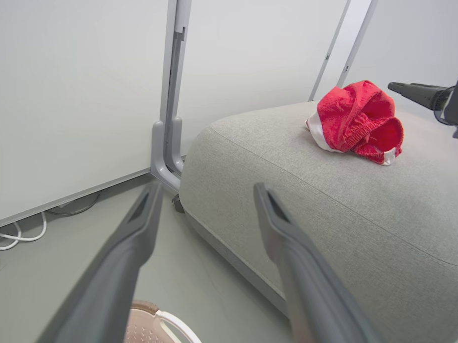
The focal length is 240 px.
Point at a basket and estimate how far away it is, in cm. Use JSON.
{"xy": [150, 338], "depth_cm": 37.0}
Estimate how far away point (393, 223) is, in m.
0.335
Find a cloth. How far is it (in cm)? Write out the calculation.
Location: (352, 123)
Edge pixels: (317, 107), (402, 129)
Size in pixels = √((402 − 317)² + (129 − 107)²) = 88 px
Physical size ≈ 15.5 cm
Distance = focal length × physical size ÷ size in pixels = 240 × 15.5 ÷ 88 = 42.3 cm
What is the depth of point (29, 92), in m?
0.465
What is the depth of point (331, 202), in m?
0.373
